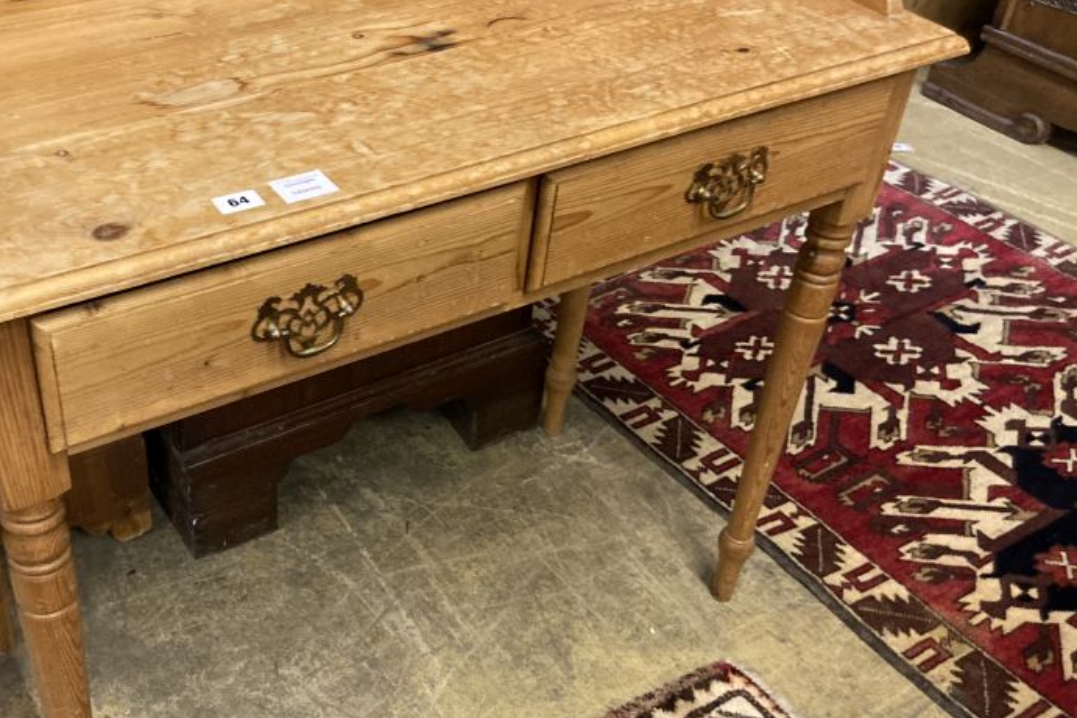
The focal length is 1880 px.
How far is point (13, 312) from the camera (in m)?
1.437
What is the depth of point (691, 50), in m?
1.810
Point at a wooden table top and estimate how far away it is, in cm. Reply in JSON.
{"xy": [324, 92], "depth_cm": 170.9}
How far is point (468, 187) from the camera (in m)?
1.601
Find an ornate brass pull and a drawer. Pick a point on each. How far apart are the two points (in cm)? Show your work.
Ornate brass pull: at (309, 316), depth ≈ 160.1 cm
Drawer: at (270, 299), depth ≈ 157.0 cm
Gap in the image plane ≈ 3.4 cm
Depth gap = 160.1 - 157.0 = 3.1 cm
Distance = √(gap in the image plane² + depth gap²) = √(3.4² + 3.1²) = 4.6 cm
